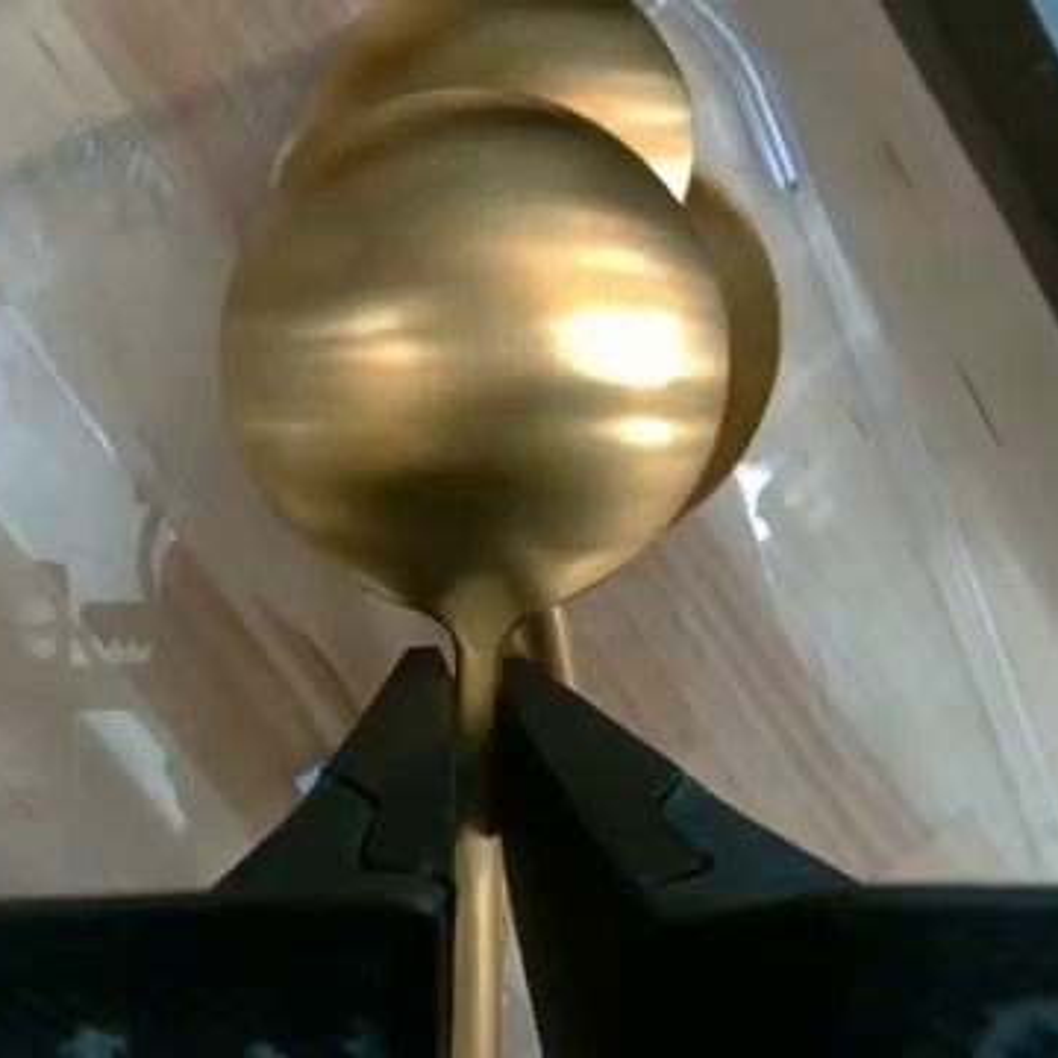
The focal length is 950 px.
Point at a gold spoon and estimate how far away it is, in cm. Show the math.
Position in the image: (480, 351)
Edge pixels: (262, 216), (653, 537)
Span in the image = sqrt((653 - 262)**2 + (537 - 216)**2) = 506 px
Physical span ~ 5.1 cm
Distance from the camera = focal length * physical span / span in the image = 950 * 5.1 / 506 = 9.6 cm
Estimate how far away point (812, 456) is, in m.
0.134
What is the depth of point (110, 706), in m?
0.124
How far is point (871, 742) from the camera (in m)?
0.138
